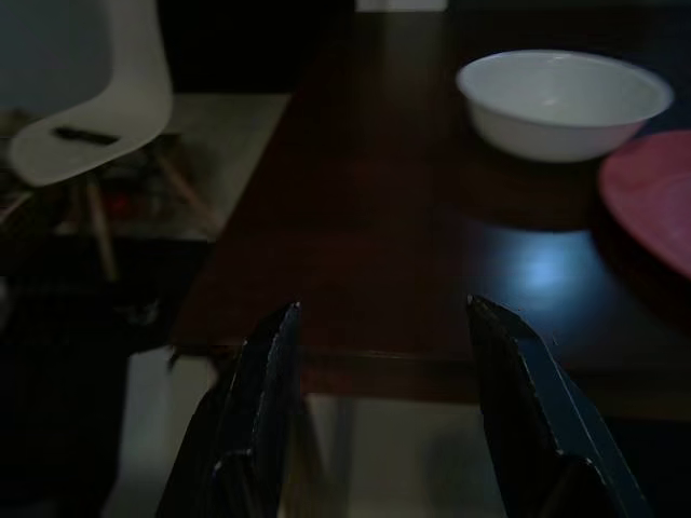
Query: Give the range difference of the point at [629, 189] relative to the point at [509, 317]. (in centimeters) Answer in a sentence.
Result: The depth offset of the point at [629, 189] relative to the point at [509, 317] is 19.3 centimeters.
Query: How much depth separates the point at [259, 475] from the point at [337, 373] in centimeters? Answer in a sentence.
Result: Subtracting the depth of the point at [259, 475] from that of the point at [337, 373] gives 15.7 centimeters.
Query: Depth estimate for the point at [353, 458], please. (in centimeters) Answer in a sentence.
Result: Relative to the camera, the point at [353, 458] sits at a depth of 85.8 centimeters.
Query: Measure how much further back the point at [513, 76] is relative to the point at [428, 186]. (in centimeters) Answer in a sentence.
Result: Relative to the camera, the point at [513, 76] is deeper than the point at [428, 186] by 6.9 centimeters.
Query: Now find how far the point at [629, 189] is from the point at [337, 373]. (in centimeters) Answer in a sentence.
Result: The Euclidean distance from the point at [337, 373] to the point at [629, 189] measures 22.2 centimeters.
